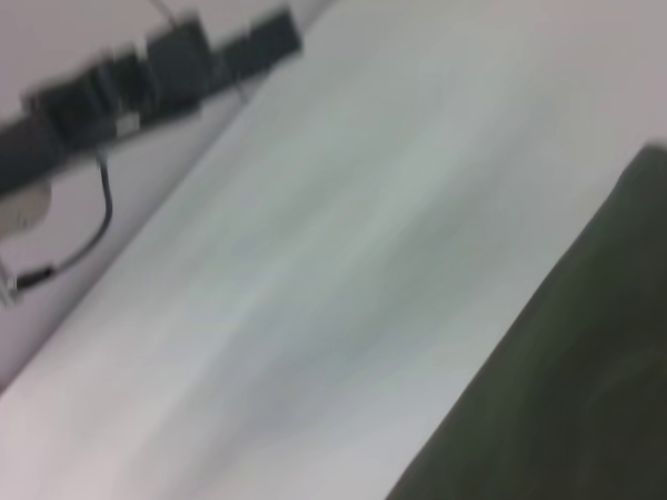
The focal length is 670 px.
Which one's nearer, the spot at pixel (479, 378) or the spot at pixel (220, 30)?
the spot at pixel (479, 378)
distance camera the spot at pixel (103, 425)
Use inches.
~19.9 inches
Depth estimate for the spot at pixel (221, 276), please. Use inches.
~20.9 inches
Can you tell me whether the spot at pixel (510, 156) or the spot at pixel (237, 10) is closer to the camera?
the spot at pixel (510, 156)
